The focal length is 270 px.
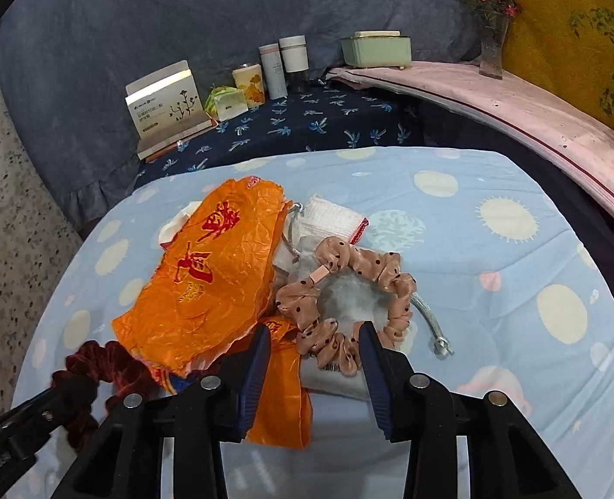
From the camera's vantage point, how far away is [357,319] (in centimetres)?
15.0

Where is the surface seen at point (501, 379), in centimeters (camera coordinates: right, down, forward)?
(11.5, 7.5, 11.4)

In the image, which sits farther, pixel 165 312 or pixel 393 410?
pixel 165 312

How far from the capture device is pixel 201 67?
0.63 m

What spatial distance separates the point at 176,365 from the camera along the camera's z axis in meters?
0.11

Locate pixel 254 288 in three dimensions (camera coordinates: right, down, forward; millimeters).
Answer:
(-27, 20, 135)

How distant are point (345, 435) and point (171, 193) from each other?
14.48 inches

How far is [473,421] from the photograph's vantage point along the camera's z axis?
0.06 metres

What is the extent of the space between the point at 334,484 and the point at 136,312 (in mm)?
152

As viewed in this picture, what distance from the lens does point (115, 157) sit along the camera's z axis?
2.059 ft

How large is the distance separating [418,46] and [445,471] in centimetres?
115.1

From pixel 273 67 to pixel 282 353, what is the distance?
83.5 centimetres

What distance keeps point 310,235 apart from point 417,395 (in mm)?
127

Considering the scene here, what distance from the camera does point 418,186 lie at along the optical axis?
0.25 metres

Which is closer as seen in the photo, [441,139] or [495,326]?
[495,326]

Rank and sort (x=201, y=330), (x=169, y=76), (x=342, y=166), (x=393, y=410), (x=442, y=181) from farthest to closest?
1. (x=169, y=76)
2. (x=342, y=166)
3. (x=442, y=181)
4. (x=201, y=330)
5. (x=393, y=410)

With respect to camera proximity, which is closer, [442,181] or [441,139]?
[442,181]

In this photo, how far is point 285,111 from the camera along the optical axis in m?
0.63

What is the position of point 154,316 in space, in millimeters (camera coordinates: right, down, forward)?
(-90, 38, 136)

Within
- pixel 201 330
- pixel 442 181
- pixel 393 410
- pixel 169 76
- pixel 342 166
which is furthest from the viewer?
pixel 169 76

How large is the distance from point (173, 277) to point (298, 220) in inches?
3.70

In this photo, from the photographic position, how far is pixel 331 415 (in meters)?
0.12

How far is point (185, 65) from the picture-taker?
60.6 cm
